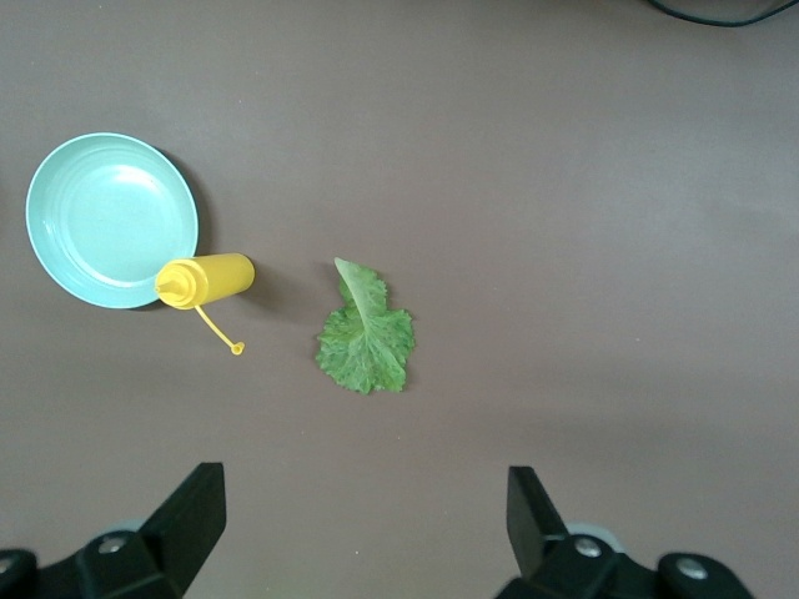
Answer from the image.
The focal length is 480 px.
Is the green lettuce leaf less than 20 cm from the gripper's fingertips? no
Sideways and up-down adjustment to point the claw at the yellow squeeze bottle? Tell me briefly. 18 cm left and 4 cm up.
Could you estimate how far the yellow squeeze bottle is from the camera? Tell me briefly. 43 cm, roughly.
